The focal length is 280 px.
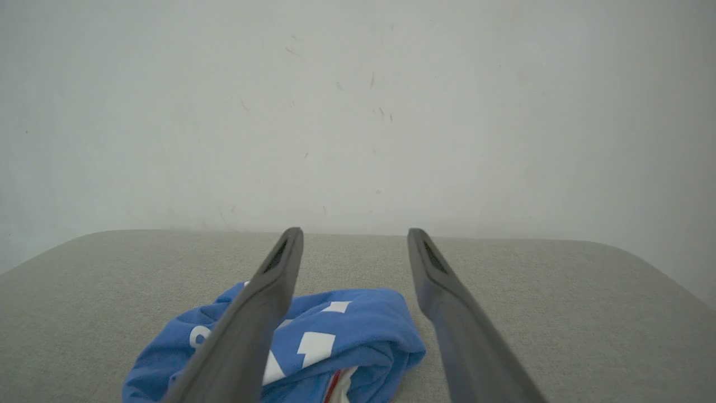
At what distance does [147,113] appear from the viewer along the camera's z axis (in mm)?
611

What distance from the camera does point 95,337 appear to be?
0.28 metres

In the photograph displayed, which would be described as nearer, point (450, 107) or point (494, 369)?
point (494, 369)

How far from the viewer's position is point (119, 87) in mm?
594

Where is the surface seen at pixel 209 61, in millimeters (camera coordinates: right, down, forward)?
(-291, -279, 547)

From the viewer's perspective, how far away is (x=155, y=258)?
0.43 metres

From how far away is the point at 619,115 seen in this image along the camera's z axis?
0.48 meters

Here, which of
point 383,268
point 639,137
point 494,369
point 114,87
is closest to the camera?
point 494,369

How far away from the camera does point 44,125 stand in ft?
2.18

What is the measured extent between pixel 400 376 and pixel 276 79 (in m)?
0.53

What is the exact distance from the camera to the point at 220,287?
35.2cm

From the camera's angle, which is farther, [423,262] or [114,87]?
[114,87]

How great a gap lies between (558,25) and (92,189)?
3.658ft

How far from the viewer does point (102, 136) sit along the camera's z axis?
25.67 inches

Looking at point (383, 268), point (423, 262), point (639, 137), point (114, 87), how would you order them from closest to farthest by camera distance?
point (423, 262) → point (383, 268) → point (639, 137) → point (114, 87)

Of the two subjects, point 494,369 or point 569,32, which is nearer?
point 494,369

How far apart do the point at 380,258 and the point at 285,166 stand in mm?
323

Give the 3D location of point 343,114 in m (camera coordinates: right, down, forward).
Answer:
(-0.024, -0.171, 0.551)

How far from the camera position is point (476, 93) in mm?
500

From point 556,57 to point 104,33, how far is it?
34.67 inches

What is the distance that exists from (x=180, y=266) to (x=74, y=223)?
691 mm

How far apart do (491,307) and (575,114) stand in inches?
16.14

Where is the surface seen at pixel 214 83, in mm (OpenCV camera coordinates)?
(-288, -240, 563)
